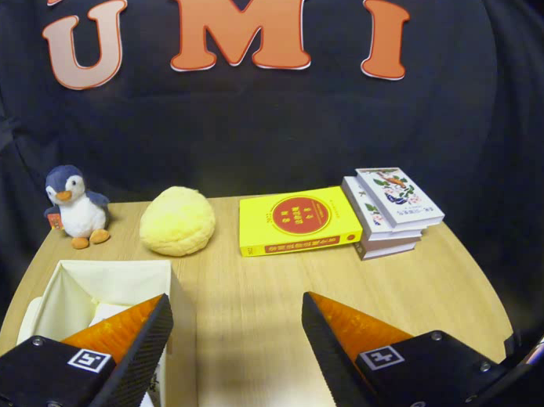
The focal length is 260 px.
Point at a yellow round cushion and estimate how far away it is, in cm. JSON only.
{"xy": [177, 221], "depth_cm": 48.7}
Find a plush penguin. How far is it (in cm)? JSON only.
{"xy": [77, 208], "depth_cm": 53.4}
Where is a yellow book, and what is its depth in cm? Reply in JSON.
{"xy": [296, 221], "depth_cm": 53.7}
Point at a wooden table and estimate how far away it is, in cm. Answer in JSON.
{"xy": [259, 310], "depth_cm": 41.2}
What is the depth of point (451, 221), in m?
0.82
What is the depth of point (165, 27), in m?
0.49
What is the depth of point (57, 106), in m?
0.65
